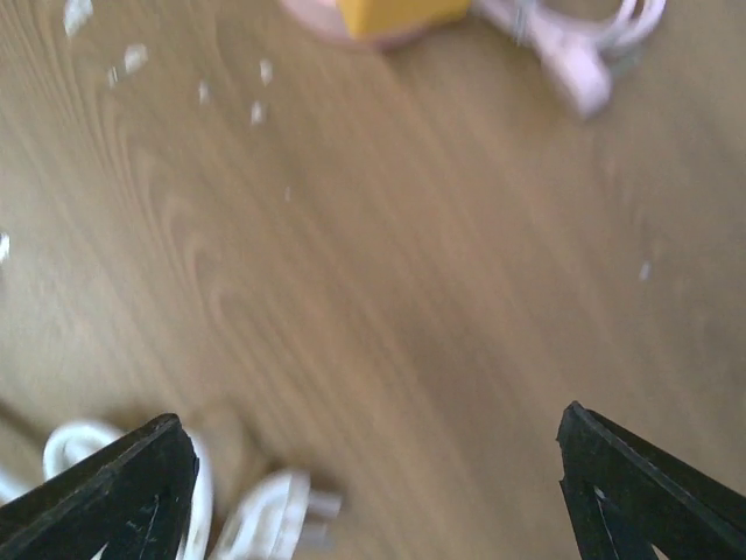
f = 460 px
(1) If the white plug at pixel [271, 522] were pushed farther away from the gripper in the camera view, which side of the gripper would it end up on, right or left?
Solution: left
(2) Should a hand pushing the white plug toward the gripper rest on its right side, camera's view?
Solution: no
